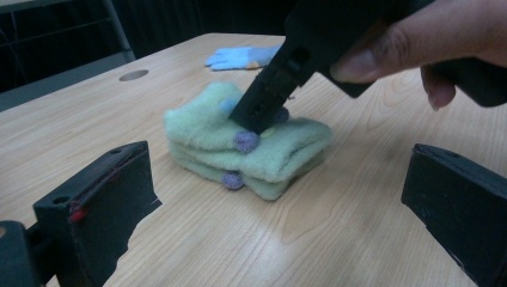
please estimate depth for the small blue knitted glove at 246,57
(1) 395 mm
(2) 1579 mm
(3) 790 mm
(1)
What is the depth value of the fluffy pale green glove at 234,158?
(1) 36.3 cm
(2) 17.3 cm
(2)
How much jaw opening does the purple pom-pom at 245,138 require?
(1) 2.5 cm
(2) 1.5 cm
(2)
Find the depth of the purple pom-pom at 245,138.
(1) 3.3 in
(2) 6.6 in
(2)
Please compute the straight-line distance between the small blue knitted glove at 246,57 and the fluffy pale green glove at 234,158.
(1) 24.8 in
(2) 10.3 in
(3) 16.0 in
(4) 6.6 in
(2)
